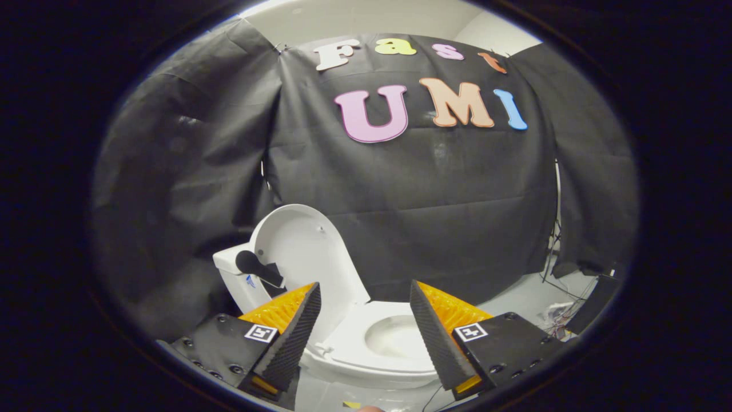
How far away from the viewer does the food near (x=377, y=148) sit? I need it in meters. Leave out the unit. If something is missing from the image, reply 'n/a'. n/a
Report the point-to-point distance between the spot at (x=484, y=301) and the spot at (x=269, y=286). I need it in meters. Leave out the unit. 1.03
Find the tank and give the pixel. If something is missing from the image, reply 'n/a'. (x=231, y=268)
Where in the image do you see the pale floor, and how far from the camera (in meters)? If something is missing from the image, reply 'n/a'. (x=514, y=297), 0.75 meters
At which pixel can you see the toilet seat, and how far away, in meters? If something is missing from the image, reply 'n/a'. (x=349, y=344), 0.35 meters
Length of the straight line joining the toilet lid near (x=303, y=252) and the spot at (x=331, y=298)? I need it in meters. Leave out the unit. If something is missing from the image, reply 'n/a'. 0.18
